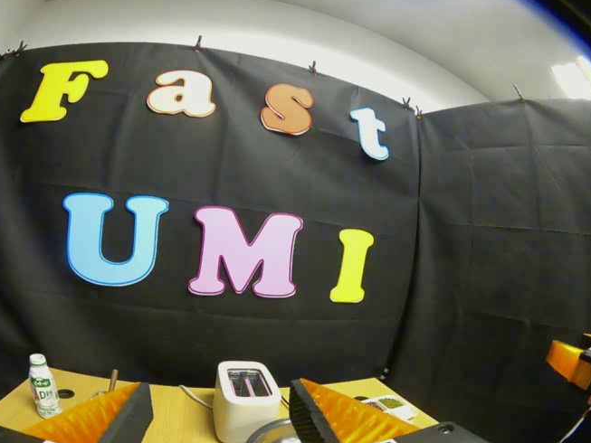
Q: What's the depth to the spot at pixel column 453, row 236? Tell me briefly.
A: Its depth is about 112.3 centimetres.
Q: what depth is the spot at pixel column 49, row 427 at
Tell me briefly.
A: I'd say 5.2 centimetres.
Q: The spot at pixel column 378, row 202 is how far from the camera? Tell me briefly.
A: It's 118.0 centimetres away.
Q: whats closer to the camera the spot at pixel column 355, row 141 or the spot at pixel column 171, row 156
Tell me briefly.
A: It's the spot at pixel column 171, row 156.
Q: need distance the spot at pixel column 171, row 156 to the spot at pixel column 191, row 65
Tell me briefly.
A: Looks like 48.2 centimetres.
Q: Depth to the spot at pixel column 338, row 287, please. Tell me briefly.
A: 105.8 centimetres, roughly.
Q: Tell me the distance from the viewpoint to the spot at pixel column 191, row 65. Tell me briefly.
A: 96.8 centimetres from the camera.
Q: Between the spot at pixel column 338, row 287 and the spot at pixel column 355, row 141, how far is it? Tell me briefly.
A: Straight line: 66.9 centimetres.
